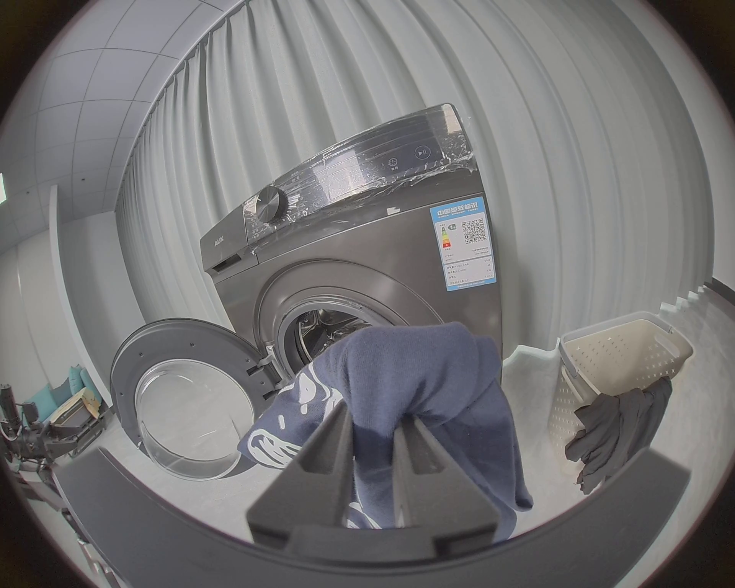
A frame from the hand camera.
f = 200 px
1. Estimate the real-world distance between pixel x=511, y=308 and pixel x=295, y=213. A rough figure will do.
The distance is about 34 in.
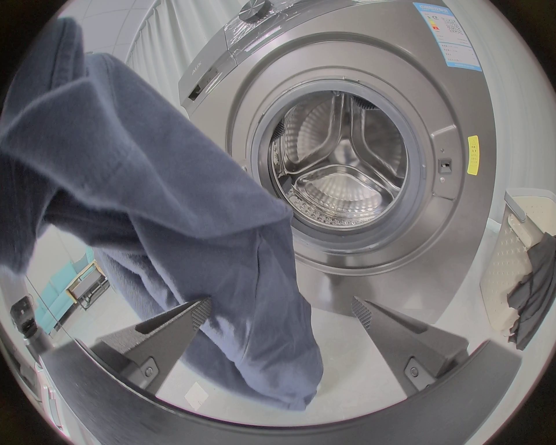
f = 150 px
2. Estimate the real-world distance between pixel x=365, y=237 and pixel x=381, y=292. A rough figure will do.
The distance is about 6 in.
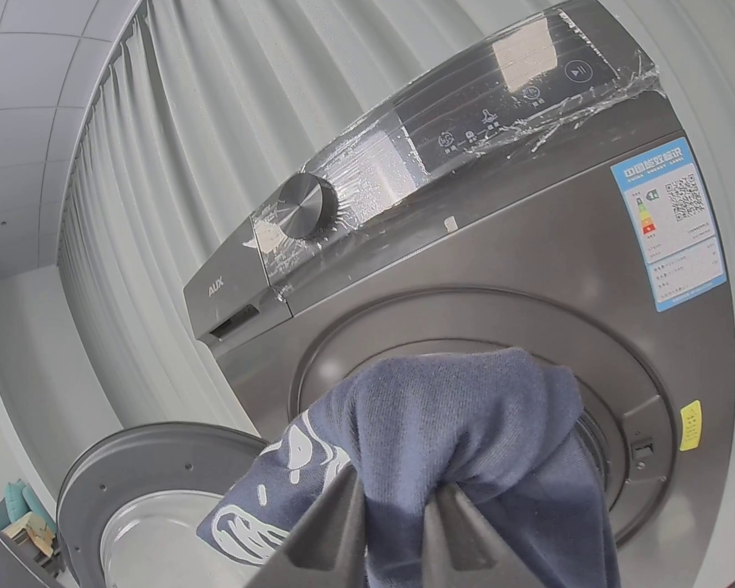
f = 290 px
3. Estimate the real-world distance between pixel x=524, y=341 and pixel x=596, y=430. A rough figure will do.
The distance is about 4 in.
